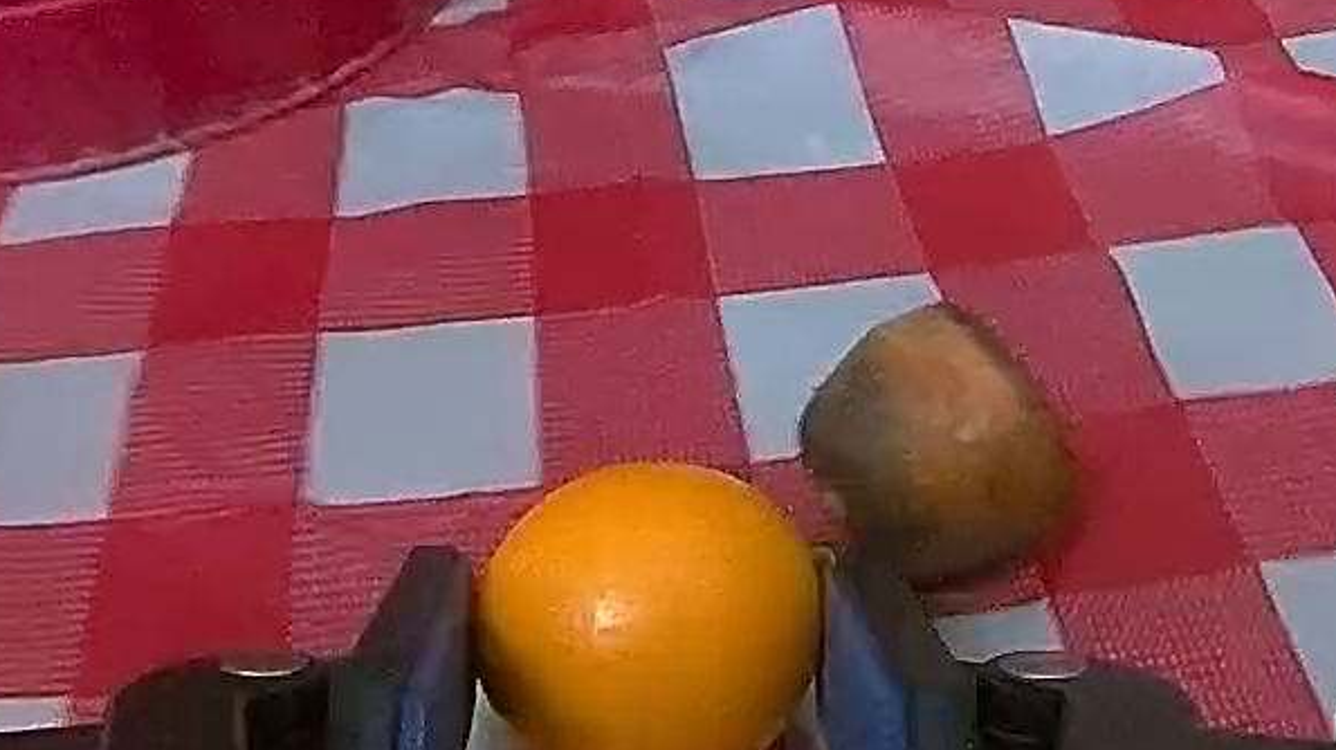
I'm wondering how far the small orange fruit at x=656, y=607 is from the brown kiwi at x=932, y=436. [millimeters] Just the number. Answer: 46
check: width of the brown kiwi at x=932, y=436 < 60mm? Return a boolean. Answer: True
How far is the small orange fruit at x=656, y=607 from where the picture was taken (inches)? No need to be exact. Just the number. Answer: 5
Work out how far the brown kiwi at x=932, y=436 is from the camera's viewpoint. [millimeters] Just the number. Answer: 170
